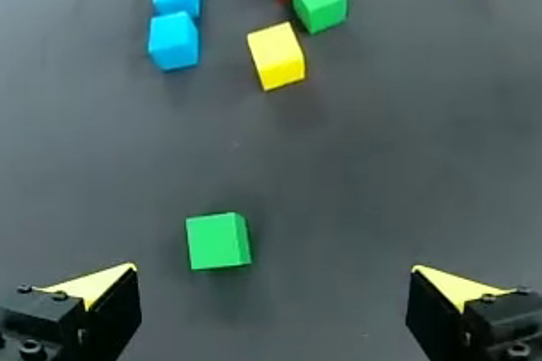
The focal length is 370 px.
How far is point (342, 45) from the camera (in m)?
0.27
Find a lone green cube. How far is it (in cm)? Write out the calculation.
Location: (220, 241)
Edges: (215, 215), (221, 268)
Span in pixels = √((221 - 215)² + (268 - 215)²) = 53 px
Actual span ≈ 3.1 cm
Distance = focal length × actual span / span in pixels = 370 × 3.1 / 53 = 21.6 cm
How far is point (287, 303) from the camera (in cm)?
21.9
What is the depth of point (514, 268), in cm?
20.2
